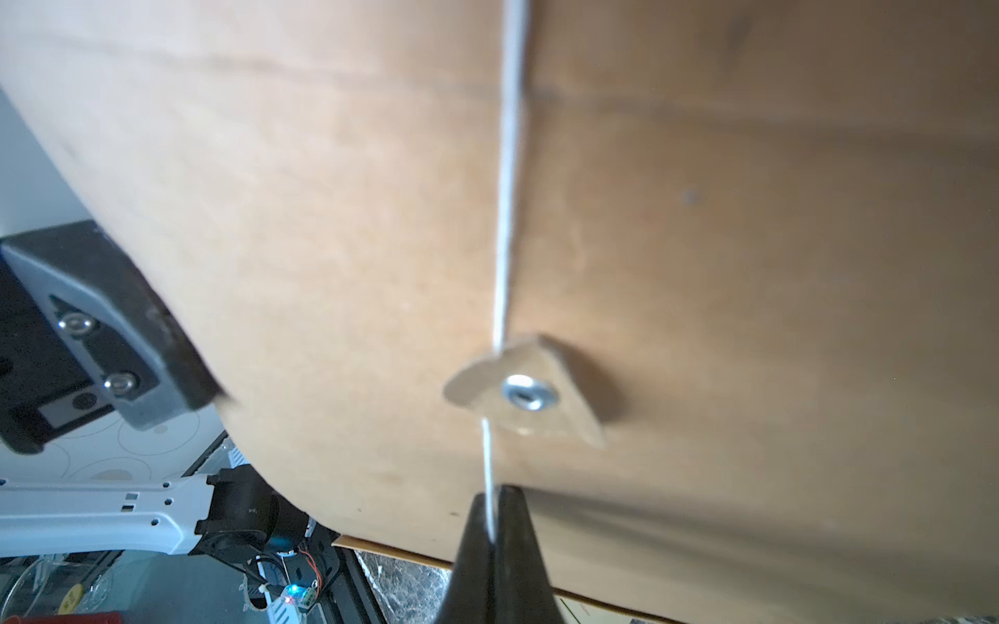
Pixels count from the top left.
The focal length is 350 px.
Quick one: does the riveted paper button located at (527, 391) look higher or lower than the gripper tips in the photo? higher
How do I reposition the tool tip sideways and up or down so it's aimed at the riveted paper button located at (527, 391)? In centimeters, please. right 0.5 cm / up 5.0 cm
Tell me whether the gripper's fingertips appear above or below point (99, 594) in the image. above
